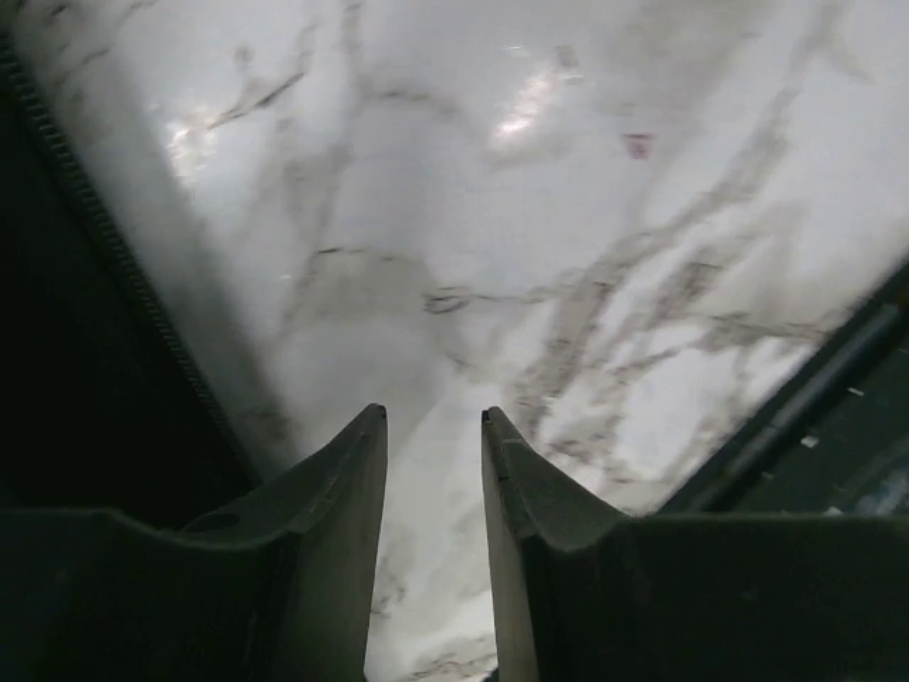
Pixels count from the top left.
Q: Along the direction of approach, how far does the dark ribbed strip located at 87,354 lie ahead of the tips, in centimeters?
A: 0.7 centimeters
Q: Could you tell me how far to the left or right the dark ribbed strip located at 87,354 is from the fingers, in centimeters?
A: 8.8 centimeters to the left
